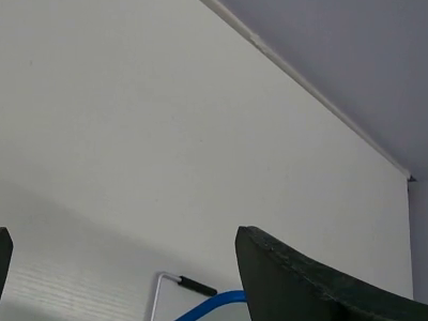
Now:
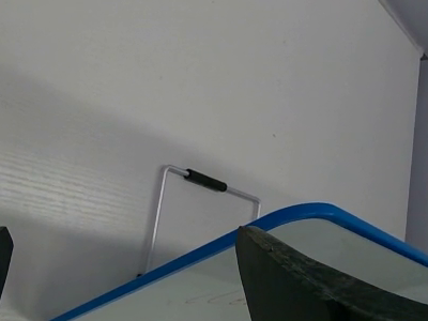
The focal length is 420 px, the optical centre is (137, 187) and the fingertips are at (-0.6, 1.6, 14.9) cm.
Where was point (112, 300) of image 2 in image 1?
out of view
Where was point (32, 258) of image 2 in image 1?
out of view
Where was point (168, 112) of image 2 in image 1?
[163, 228]
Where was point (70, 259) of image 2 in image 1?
out of view
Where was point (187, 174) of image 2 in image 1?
[180, 281]
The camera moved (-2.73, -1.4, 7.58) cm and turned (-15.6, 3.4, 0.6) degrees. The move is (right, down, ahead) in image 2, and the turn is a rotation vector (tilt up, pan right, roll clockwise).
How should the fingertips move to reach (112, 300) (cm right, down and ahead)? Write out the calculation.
Same point in image 1: out of view, so can't triangulate
Estimated depth ~ 24.1 cm
Right of the camera = (x - centre x) * depth / focal length = (112 - 137) * 24.1 / 420 = -1.4 cm
Down from the camera = (y - centre y) * depth / focal length = (300 - 187) * 24.1 / 420 = 6.5 cm
Offset = (right, down, depth) - fingertips = (-1.4, 6.5, 24.1) - (-0.6, 1.6, 14.9) = (-0.8, 4.9, 9.2) cm
Between the fingers? no
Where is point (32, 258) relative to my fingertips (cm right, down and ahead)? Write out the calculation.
Same point in image 1: out of view, so can't triangulate
Estimated depth ~ 30.2 cm
Right of the camera = (x - centre x) * depth / focal length = (32 - 137) * 30.2 / 420 = -7.5 cm
Down from the camera = (y - centre y) * depth / focal length = (258 - 187) * 30.2 / 420 = 5.1 cm
Offset = (right, down, depth) - fingertips = (-7.5, 5.1, 30.2) - (-0.6, 1.6, 14.9) = (-6.9, 3.5, 15.3) cm
Between the fingers? no
